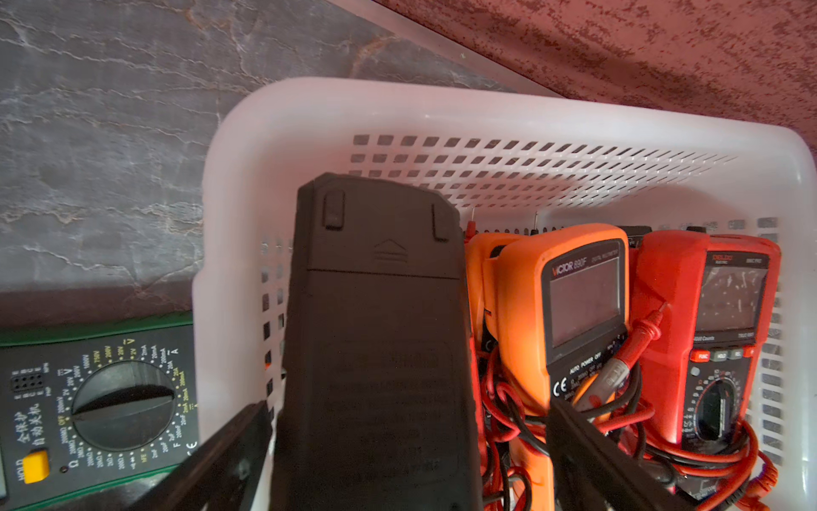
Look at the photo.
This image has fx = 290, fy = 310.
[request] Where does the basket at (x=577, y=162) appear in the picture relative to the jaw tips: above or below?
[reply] above
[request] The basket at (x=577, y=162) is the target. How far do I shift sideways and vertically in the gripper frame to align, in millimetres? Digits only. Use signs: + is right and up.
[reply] +100, +57
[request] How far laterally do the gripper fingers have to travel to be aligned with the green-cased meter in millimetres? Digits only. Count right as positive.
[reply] -157
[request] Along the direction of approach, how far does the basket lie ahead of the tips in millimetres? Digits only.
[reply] 109
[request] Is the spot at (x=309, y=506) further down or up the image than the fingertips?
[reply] down
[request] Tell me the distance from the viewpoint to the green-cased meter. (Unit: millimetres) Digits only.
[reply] 148
